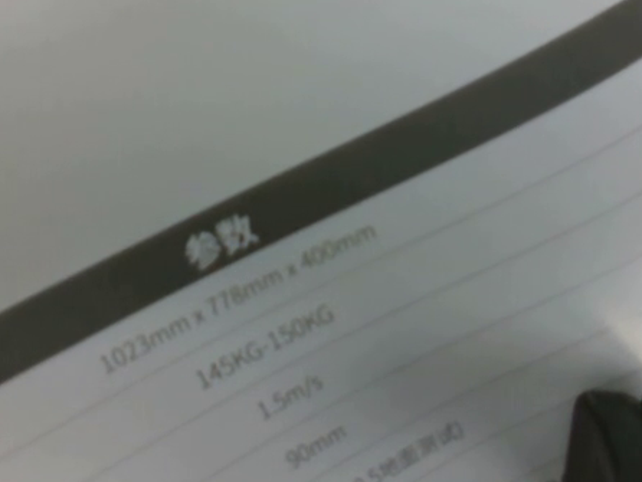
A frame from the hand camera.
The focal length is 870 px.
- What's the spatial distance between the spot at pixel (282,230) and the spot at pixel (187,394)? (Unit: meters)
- 0.022 m
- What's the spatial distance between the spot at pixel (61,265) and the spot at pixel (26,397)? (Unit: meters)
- 0.015 m
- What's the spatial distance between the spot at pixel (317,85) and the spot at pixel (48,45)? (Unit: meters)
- 0.030 m
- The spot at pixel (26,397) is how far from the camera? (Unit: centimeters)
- 9.5 cm
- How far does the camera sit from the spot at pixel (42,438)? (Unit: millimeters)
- 96 mm
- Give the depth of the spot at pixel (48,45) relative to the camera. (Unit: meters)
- 0.095 m
